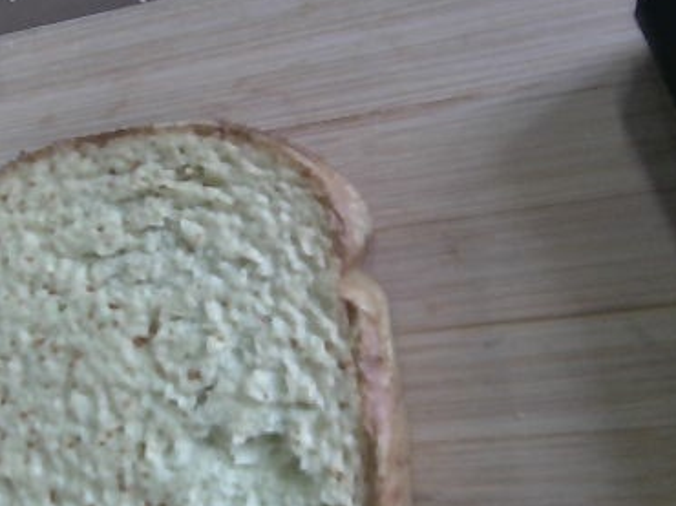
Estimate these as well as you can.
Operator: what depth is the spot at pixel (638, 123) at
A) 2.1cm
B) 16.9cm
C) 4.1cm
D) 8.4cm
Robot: B)
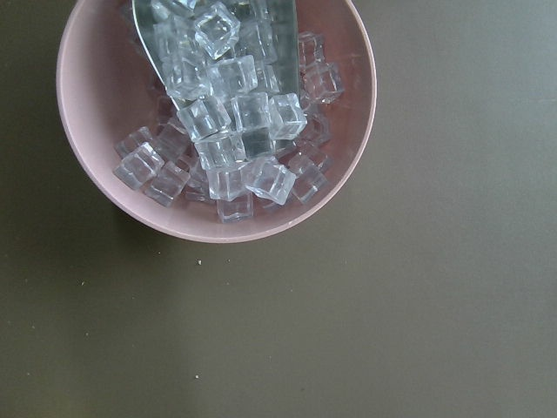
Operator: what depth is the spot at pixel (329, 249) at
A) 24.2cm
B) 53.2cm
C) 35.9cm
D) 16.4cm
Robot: C)
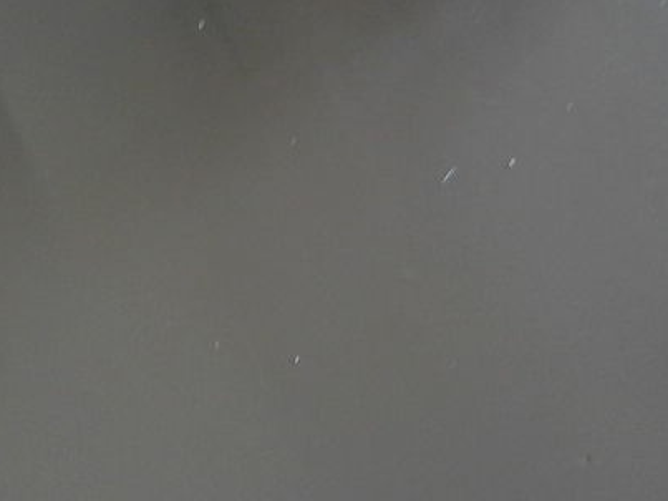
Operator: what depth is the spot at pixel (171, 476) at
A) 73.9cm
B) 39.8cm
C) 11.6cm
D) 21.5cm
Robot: B)
